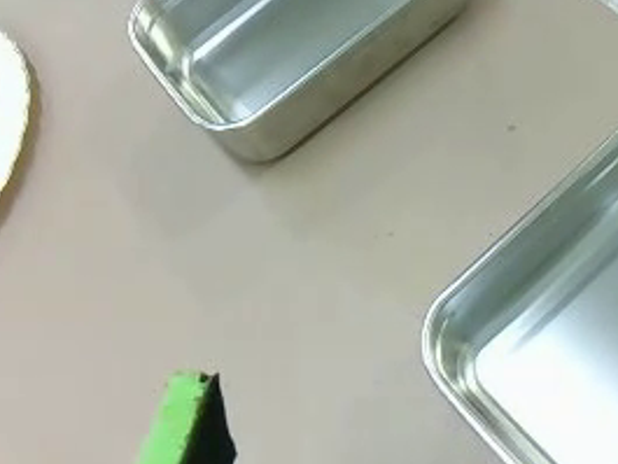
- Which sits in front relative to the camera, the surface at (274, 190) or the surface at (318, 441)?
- The surface at (318, 441).
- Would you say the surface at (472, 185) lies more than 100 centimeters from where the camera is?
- Nope.
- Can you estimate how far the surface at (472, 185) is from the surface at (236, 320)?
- About 14.2 centimeters.
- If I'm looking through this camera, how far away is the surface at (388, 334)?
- About 41.4 centimeters.
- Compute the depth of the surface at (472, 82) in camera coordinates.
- About 45.6 centimeters.
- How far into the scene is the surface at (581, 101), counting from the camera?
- About 43.0 centimeters.
